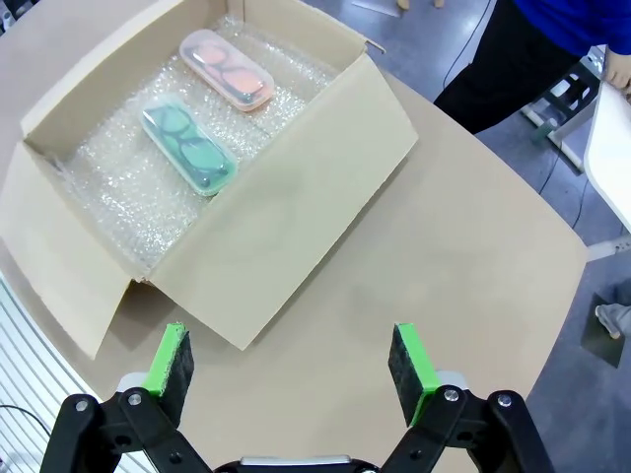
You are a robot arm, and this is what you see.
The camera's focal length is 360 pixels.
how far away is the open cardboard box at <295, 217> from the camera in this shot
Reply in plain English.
Looking through the camera, the open cardboard box at <295, 217> is about 35.8 cm away.
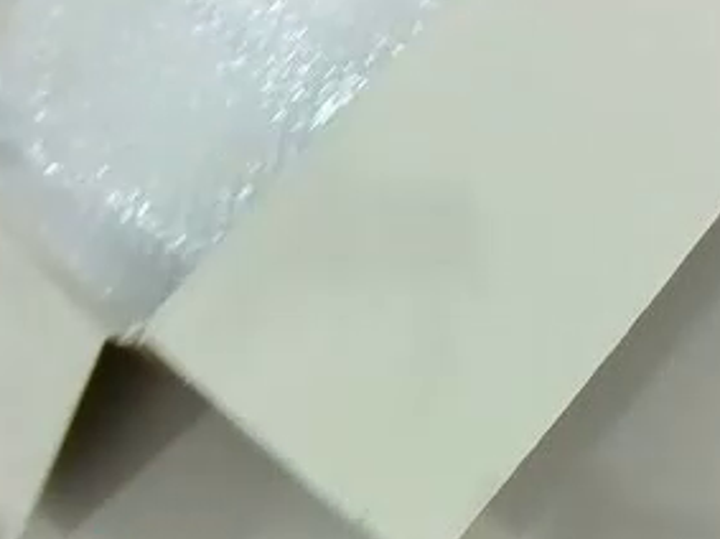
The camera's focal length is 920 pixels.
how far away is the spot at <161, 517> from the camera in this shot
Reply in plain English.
Looking through the camera, the spot at <161, 517> is about 39.0 cm away.
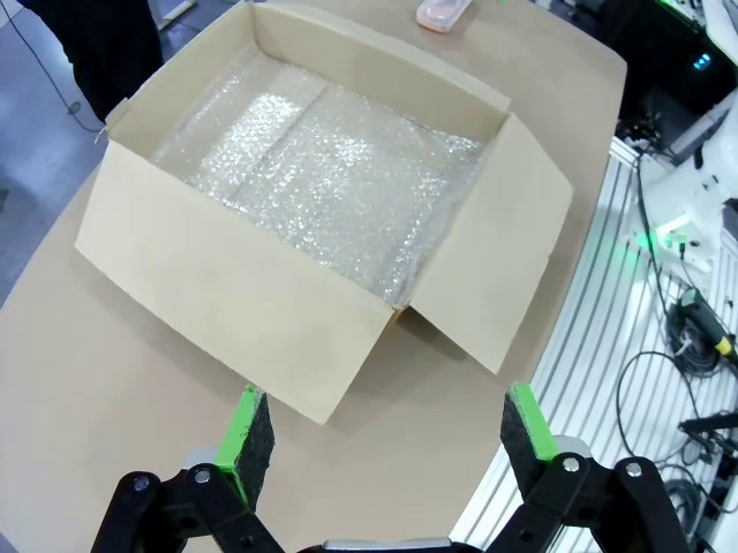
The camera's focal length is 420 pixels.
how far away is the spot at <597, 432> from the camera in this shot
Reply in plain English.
Looking through the camera, the spot at <597, 432> is about 56.8 cm away.
